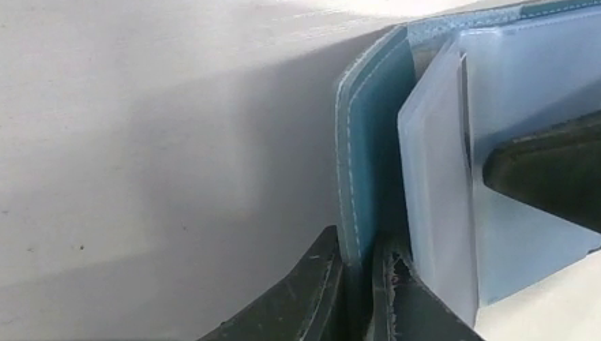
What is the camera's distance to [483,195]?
0.176 m

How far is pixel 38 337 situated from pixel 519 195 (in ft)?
0.412

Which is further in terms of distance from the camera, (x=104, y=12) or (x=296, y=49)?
(x=296, y=49)

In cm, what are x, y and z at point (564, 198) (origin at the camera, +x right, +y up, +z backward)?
(7.9, -0.8, -16.7)

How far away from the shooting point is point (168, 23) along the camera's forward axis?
12.5cm

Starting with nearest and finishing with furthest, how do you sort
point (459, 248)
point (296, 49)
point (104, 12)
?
point (104, 12), point (296, 49), point (459, 248)

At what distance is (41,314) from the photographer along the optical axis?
130 mm

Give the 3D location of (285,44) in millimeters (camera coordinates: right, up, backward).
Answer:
(-3, 29, -140)

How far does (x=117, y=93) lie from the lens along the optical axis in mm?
124

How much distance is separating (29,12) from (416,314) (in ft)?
0.280

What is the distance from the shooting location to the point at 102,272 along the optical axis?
134 mm

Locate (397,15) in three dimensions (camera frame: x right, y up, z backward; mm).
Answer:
(26, 41, -154)

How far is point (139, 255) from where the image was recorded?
0.137m

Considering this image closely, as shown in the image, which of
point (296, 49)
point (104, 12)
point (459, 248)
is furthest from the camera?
point (459, 248)

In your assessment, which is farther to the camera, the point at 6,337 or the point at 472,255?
the point at 472,255

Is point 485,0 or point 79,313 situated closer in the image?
point 79,313

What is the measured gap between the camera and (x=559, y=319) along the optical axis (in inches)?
9.72

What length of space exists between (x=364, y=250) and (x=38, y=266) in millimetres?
65

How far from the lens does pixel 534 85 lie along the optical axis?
0.563 feet

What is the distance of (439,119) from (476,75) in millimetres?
34

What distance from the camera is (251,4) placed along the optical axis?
13.3 cm

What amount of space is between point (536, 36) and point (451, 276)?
7.5cm
